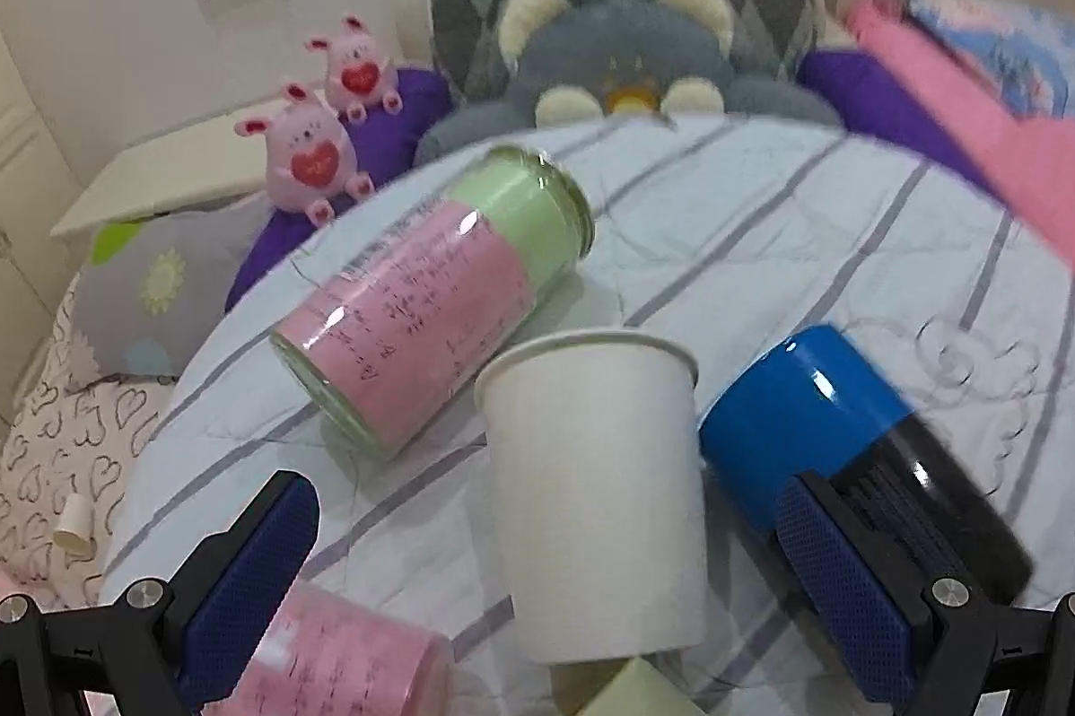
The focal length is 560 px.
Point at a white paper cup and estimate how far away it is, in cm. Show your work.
Pixel: (588, 412)
Endpoints: (496, 503), (701, 484)
Size in the image = sqrt((701 - 496)^2 + (503 - 484)^2) = 206 px
Physical size ≈ 5.7 cm
Depth = focal length * physical size / size in the image = 560 * 5.7 / 206 = 15.5 cm
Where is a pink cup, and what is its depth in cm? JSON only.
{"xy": [338, 699], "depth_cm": 10.2}
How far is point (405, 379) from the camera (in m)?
0.182
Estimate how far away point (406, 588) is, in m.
0.172
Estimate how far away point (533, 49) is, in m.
0.751
